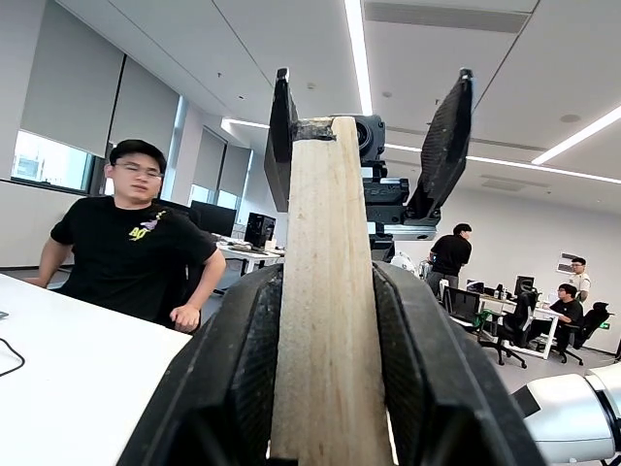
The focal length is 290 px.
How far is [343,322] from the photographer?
0.250 feet

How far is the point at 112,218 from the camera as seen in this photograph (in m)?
1.022

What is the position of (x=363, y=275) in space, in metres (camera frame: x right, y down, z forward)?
(0.012, 0.007, 0.083)

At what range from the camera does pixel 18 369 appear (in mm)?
485

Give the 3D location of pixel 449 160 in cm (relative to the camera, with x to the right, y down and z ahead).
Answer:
(6.2, -4.3, 14.0)

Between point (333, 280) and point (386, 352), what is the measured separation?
0.024 meters

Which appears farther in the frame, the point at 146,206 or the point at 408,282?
the point at 146,206

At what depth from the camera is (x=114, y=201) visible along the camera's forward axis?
1042 millimetres

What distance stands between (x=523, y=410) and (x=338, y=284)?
302 mm

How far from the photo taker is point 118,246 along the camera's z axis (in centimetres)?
101.9

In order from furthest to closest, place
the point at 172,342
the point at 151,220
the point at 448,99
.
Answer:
1. the point at 151,220
2. the point at 172,342
3. the point at 448,99

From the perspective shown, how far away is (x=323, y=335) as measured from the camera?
0.246 ft

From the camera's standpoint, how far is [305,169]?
10.7 centimetres

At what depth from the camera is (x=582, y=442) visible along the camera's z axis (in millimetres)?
251

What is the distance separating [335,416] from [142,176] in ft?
3.846

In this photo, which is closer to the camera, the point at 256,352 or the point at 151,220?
the point at 256,352
